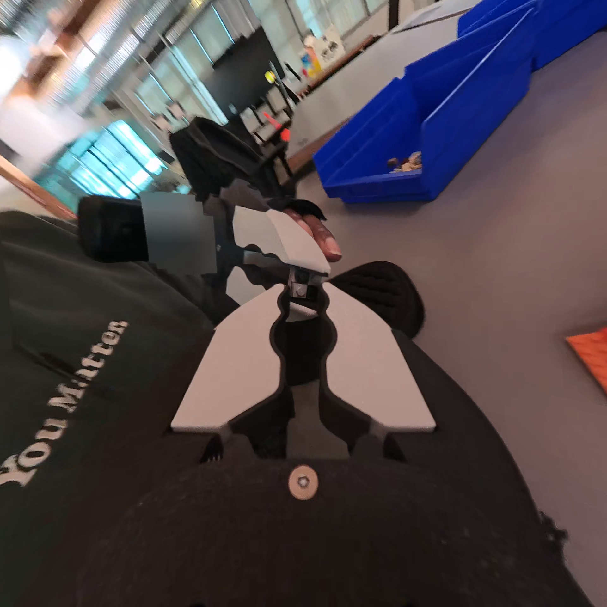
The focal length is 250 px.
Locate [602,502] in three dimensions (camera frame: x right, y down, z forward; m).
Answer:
(0.149, 0.099, 0.127)

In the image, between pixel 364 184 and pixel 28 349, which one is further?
pixel 364 184

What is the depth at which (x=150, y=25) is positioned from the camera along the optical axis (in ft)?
13.85

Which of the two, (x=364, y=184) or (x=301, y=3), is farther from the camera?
(x=301, y=3)

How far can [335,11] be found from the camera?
4.85m

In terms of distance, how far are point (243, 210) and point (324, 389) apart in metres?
0.14

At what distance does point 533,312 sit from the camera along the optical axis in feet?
0.65

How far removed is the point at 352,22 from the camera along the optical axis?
4971mm

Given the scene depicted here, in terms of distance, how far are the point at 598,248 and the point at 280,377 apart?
0.913 feet

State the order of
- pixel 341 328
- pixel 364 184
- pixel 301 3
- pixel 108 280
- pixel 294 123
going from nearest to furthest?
pixel 341 328, pixel 108 280, pixel 364 184, pixel 294 123, pixel 301 3

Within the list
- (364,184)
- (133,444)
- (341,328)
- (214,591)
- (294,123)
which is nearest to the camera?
(214,591)

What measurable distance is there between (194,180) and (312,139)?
704mm

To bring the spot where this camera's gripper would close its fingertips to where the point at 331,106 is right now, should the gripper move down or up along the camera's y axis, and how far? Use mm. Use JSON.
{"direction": "up", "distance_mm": 690}

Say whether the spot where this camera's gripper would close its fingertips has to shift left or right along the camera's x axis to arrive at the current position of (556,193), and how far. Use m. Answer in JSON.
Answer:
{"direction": "right", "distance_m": 0.252}

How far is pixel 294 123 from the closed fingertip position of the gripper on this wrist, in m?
1.27

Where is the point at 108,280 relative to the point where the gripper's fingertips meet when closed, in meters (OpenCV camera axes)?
(-0.210, -0.016, 0.131)

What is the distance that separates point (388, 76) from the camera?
0.72 metres

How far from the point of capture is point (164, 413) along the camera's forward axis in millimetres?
66

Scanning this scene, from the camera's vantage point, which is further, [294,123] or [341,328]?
[294,123]

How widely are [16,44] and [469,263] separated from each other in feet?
15.55

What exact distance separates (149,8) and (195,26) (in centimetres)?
117.1

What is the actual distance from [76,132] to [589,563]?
676.2 centimetres

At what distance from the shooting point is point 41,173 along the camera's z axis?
424.7 cm

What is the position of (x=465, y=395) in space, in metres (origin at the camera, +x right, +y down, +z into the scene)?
(0.045, 0.026, 0.071)

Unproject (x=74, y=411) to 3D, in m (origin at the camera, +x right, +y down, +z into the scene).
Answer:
(-0.166, 0.078, 0.185)

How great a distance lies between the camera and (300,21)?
485.8cm

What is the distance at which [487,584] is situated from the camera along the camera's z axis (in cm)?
3.8
